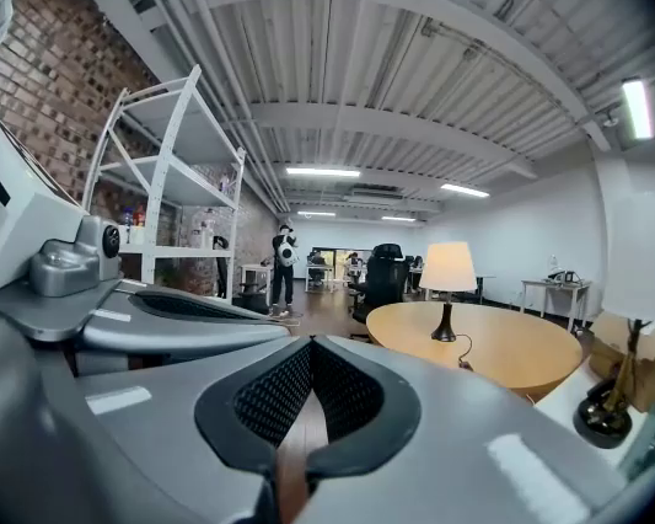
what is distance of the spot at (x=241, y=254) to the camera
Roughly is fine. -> 333 cm
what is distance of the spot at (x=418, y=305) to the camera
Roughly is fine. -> 117 cm
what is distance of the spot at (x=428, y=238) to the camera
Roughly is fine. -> 533 cm
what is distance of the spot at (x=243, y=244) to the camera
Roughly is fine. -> 344 cm
